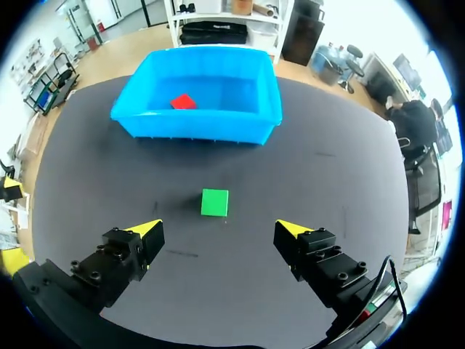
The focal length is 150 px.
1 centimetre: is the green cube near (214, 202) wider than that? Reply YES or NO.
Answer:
YES.
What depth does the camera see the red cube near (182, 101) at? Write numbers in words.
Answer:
Twenty-one centimetres.
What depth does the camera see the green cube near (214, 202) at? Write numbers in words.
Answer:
Seventeen centimetres.
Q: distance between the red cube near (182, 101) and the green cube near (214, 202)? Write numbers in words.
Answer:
Sixteen centimetres.
